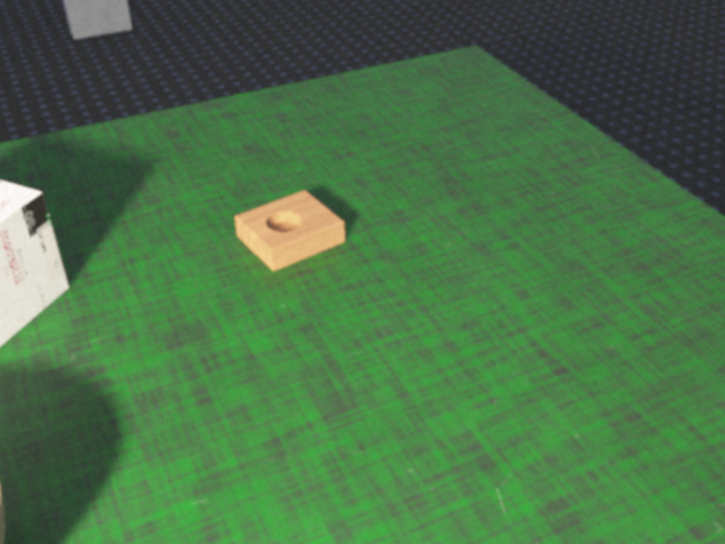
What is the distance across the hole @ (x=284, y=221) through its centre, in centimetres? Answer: 3 cm.
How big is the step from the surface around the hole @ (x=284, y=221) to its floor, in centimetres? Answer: 1 cm.
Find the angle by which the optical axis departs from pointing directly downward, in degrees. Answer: 52 degrees.
